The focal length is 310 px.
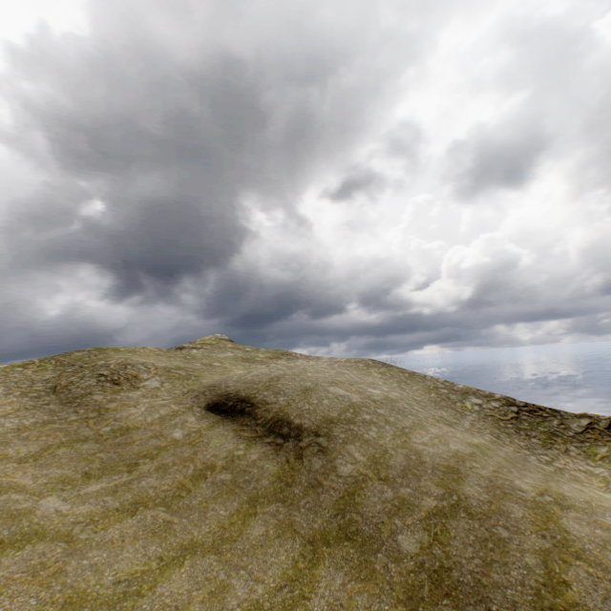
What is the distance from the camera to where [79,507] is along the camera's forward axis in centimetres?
1073

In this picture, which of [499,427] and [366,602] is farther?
[499,427]

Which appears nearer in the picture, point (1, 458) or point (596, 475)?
point (1, 458)

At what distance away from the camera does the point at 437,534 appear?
10156 millimetres

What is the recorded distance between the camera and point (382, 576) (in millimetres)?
9047

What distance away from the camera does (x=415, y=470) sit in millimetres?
13219

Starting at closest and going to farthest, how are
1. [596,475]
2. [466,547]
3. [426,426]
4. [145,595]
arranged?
[145,595] → [466,547] → [426,426] → [596,475]

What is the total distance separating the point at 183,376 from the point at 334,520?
1923 cm

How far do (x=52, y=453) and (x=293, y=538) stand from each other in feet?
37.8

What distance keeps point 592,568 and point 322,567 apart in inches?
303

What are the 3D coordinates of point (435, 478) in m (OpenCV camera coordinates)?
(5.38, 7.16, 12.62)

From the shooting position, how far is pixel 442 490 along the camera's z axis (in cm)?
1199

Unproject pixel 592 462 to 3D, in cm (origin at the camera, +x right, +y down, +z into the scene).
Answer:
(2186, 1197, 2328)

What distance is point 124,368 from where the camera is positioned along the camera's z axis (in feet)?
82.2

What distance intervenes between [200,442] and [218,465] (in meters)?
2.23

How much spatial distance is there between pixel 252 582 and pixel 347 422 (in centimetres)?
927

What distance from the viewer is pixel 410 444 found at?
50.9 feet

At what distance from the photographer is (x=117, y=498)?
11.6 meters

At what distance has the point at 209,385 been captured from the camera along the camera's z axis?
23.6m

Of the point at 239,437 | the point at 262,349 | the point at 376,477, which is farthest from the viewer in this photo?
the point at 262,349

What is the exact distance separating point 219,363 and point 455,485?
94.8 ft

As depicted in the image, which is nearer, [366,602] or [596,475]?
[366,602]

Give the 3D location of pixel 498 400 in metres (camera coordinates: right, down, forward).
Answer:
(19.27, 9.47, 30.45)
